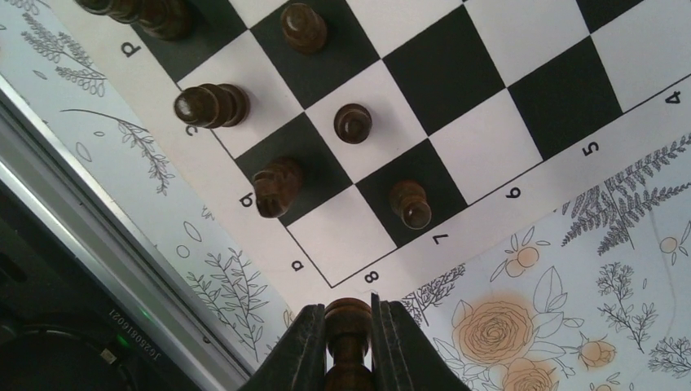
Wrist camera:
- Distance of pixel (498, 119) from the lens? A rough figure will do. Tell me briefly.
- Roughly 15 centimetres from the viewpoint.
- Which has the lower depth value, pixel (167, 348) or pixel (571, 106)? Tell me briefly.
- pixel (571, 106)
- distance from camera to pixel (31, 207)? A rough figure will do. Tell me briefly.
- About 15 centimetres.
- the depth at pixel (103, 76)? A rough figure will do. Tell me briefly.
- It's roughly 14 centimetres from the lens.
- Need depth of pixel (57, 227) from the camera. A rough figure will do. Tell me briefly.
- It's about 15 centimetres away.
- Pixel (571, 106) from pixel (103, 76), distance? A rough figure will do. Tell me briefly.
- Estimated: 19 centimetres.
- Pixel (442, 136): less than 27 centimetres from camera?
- yes
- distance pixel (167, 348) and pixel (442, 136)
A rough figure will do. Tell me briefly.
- Looks like 17 centimetres.
